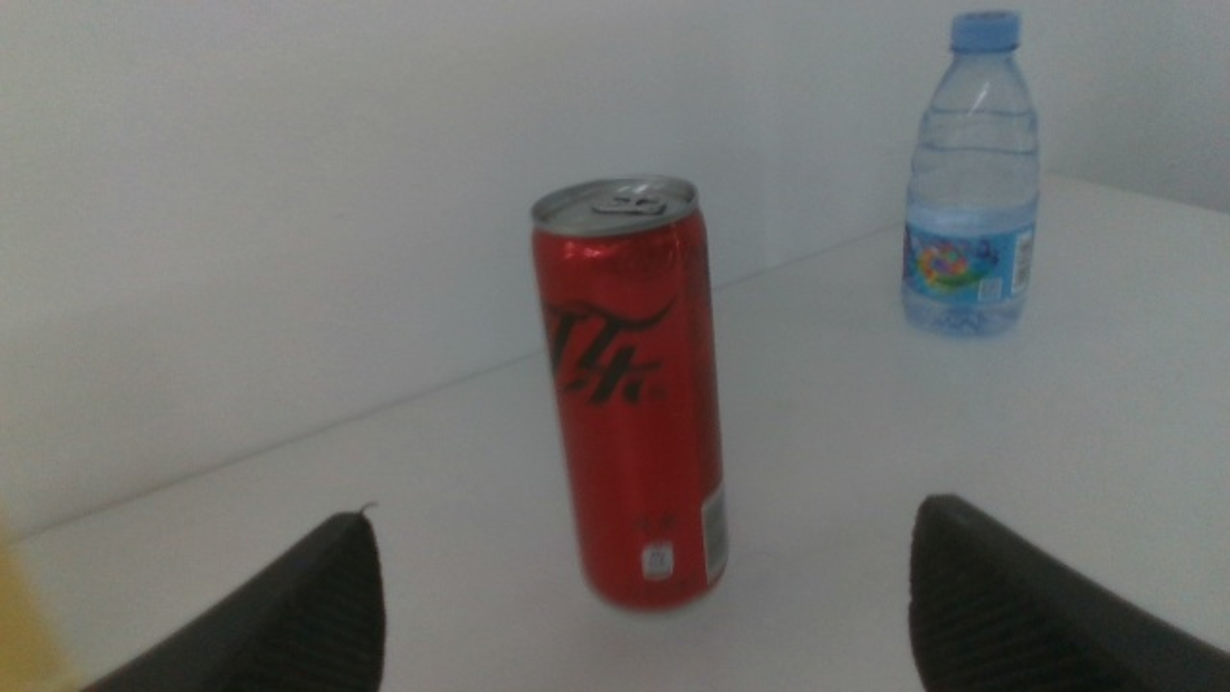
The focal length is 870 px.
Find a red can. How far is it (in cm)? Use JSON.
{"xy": [621, 250], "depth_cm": 23.7}
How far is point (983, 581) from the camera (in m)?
0.097
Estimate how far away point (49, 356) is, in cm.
38.0
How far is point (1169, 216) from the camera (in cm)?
58.5
